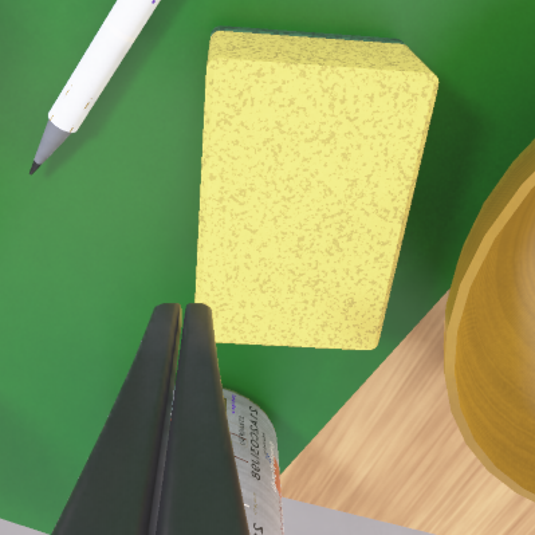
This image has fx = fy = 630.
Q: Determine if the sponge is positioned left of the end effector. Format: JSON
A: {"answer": false}
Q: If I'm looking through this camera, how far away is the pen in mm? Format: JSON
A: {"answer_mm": 182}
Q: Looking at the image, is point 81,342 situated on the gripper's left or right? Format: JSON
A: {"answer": "left"}
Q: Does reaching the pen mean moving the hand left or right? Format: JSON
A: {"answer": "left"}
